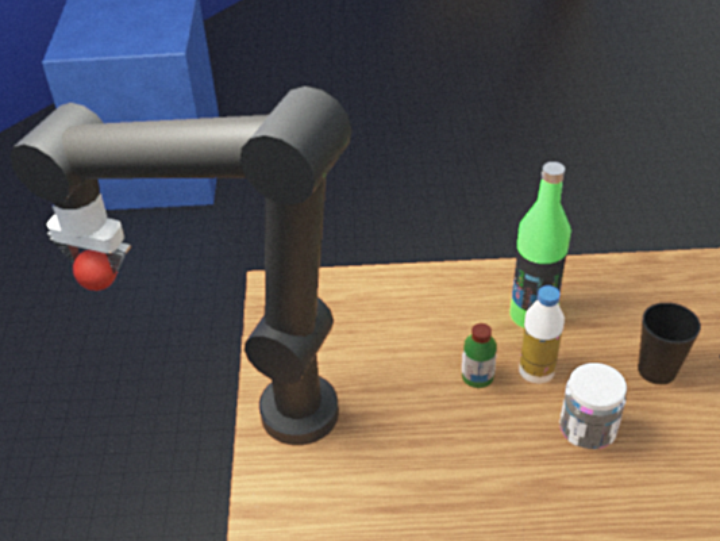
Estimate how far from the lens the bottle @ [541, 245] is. Somewhere near 4.5ft.
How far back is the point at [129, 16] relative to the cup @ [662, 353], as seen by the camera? Roughly 4.2ft farther from the camera.
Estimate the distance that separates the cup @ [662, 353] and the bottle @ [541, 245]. I'd say 0.8ft.
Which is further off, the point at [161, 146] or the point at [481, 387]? It would be the point at [481, 387].
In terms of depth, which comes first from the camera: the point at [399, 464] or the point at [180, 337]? The closer one is the point at [399, 464].
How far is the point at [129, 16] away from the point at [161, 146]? It's about 5.6ft.
